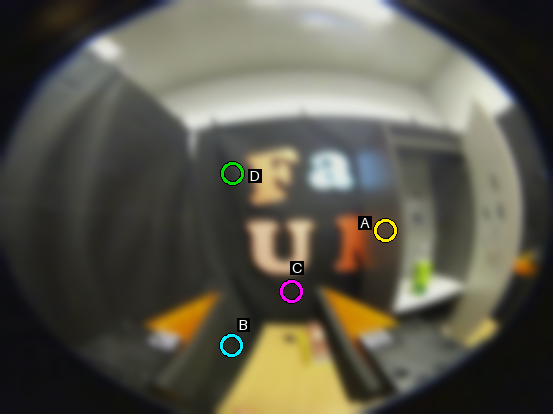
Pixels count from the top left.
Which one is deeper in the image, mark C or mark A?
mark C
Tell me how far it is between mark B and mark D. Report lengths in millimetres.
1205
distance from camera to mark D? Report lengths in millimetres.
1003
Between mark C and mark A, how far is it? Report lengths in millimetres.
629
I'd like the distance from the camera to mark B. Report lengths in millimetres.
800
